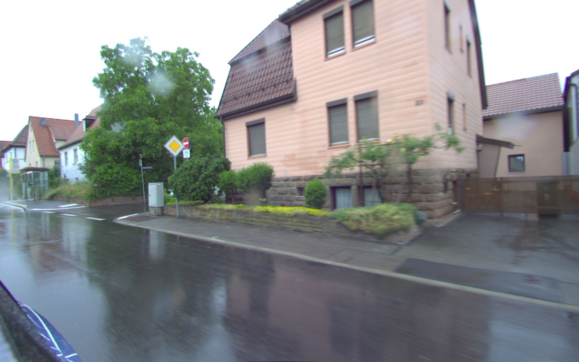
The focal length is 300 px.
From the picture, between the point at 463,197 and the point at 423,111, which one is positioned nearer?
the point at 423,111

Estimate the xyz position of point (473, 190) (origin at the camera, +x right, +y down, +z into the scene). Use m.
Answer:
(5.99, 0.33, 9.54)

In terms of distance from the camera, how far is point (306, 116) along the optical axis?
10.3m

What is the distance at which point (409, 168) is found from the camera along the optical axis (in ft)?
22.5

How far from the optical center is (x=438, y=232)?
7.17 meters

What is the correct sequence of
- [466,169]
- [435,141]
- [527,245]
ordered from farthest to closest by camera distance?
1. [466,169]
2. [527,245]
3. [435,141]

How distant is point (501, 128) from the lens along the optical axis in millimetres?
16266

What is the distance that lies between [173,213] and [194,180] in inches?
76.3

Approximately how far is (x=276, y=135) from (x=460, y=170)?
628cm

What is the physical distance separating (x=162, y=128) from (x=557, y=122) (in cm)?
2187

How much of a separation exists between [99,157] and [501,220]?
21124mm

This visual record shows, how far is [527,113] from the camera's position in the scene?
15452mm

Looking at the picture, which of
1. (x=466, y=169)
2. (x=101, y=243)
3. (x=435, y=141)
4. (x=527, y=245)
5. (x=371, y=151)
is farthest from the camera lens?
(x=101, y=243)

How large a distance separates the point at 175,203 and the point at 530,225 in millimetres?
13280

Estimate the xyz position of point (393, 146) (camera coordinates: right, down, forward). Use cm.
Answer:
(269, -79, 742)

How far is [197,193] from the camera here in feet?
35.6

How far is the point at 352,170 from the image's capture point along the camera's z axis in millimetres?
8015

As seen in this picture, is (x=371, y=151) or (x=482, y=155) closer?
(x=371, y=151)

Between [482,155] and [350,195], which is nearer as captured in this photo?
[350,195]

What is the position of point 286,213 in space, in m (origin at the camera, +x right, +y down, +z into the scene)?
(0.04, 0.90, 8.29)

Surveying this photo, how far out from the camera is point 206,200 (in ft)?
39.4

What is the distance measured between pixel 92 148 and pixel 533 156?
24998mm

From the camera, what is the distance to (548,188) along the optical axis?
8.39 meters
